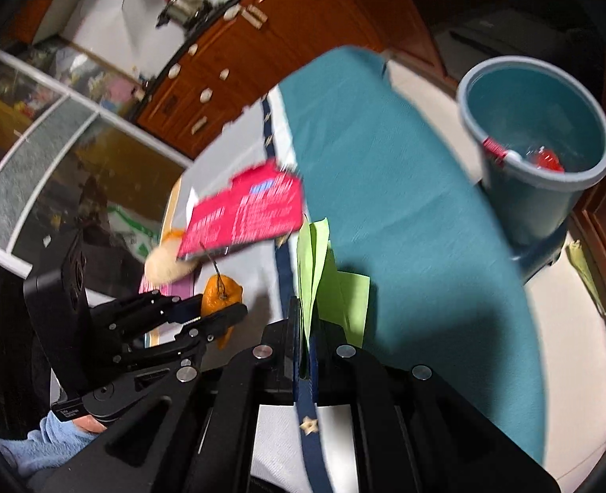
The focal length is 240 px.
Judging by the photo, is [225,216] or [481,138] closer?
[481,138]

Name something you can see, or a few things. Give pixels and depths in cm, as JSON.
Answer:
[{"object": "folded green paper", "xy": [318, 262], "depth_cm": 11.1}, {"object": "teal tablecloth", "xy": [385, 186], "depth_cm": 19.2}]

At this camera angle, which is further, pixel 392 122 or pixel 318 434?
pixel 392 122

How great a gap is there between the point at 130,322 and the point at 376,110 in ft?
1.02

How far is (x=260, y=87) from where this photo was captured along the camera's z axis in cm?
100.4

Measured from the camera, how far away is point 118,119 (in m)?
0.87

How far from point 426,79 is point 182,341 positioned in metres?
1.19

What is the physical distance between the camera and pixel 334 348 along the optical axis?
0.275 feet

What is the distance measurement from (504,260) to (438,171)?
0.09 meters

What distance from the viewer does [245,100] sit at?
1.04 metres

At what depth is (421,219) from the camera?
163 mm

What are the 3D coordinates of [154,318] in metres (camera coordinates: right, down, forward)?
(-0.123, 0.060, 0.168)

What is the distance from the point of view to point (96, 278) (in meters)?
0.99

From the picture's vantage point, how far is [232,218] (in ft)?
0.90

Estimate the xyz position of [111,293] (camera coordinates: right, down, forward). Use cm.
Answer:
(-106.7, 26.6, 102.3)

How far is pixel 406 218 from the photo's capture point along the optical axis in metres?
0.17

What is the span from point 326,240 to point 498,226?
0.420ft

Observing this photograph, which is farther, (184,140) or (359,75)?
(184,140)
